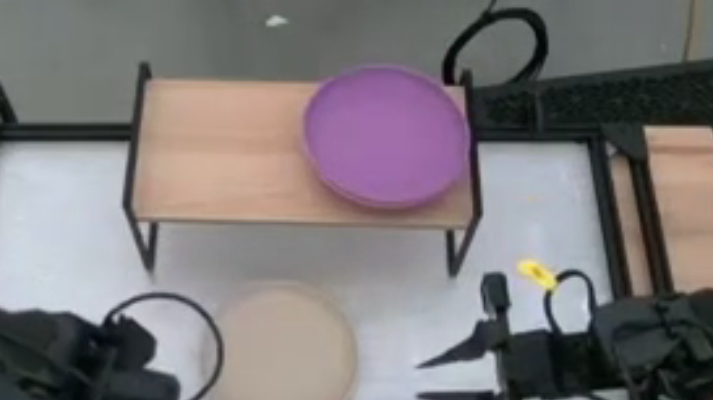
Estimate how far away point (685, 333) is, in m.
0.738
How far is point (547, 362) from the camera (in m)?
0.693
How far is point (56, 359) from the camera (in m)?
0.726
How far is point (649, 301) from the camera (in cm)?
68.1
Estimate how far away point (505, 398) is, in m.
0.767
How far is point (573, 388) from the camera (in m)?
0.747
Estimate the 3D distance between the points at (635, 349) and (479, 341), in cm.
14.0
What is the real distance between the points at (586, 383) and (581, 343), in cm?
3.5
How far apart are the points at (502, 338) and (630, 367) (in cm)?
11.7
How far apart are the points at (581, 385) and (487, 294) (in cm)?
11.5
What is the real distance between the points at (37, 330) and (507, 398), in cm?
42.7
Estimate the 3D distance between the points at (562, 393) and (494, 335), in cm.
9.2
